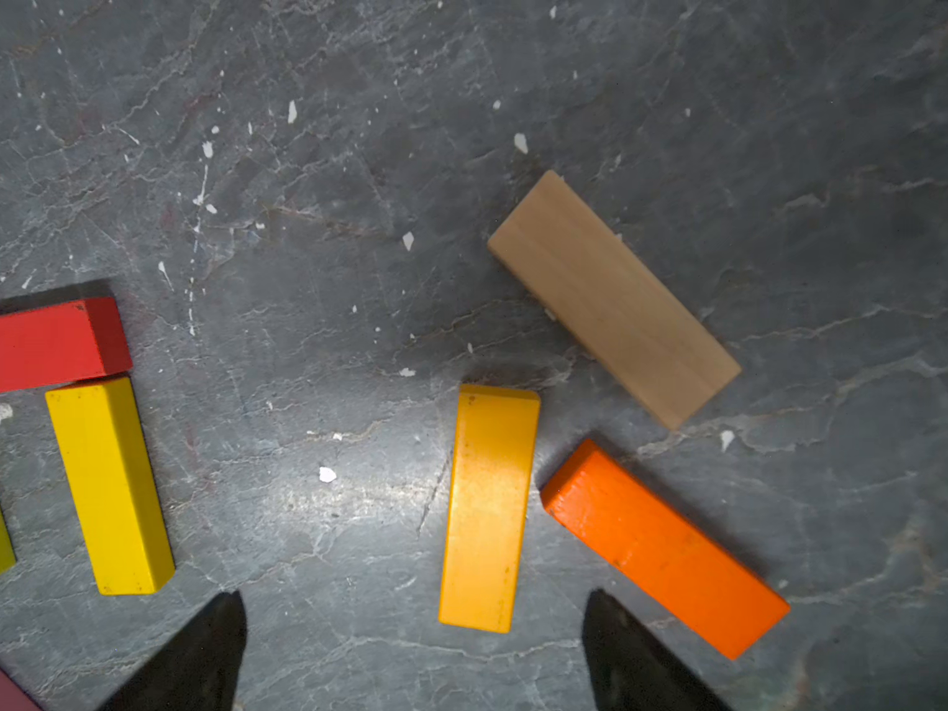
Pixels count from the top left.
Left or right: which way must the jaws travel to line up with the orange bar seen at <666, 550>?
Right.
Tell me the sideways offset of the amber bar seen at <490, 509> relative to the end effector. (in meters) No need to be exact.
Right by 0.02m.
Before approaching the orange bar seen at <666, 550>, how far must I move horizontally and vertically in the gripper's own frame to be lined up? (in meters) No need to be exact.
Right by 0.09m and down by 0.04m.
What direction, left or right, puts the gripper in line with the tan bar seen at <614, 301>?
Right.
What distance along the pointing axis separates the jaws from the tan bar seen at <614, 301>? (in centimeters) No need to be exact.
7cm.
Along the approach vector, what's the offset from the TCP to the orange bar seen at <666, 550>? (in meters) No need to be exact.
0.05m.
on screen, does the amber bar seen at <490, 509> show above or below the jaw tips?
Above.
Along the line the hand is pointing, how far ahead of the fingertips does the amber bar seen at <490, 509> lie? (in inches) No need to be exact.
2in.
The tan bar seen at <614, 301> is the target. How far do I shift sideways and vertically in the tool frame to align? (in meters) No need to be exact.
Right by 0.06m and up by 0.05m.
